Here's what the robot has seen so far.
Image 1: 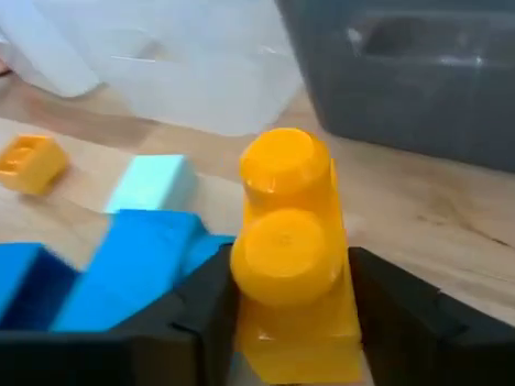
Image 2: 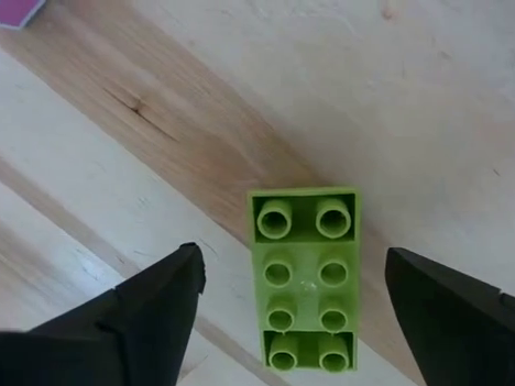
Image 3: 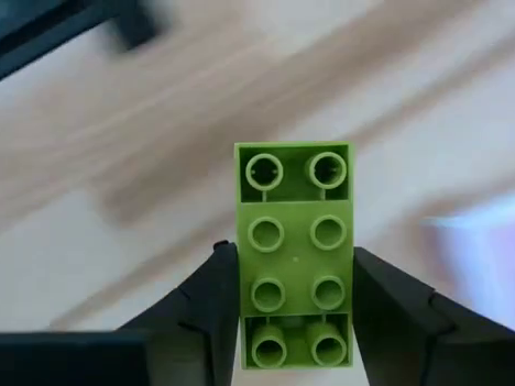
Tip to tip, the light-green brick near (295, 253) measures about 61 mm.
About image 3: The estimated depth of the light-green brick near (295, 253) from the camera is 95 mm.
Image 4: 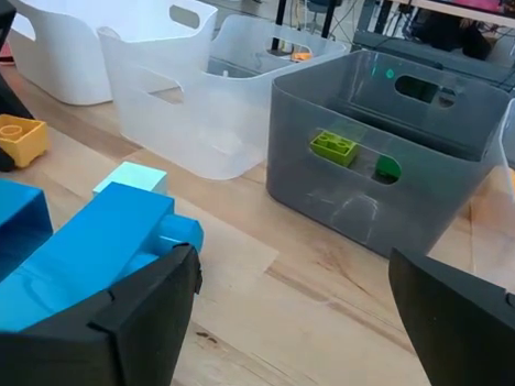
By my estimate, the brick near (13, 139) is 244 mm from the camera.
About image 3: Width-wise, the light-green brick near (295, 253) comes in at 30 mm.
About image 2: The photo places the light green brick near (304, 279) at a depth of 108 mm.
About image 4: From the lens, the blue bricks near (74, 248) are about 158 mm away.
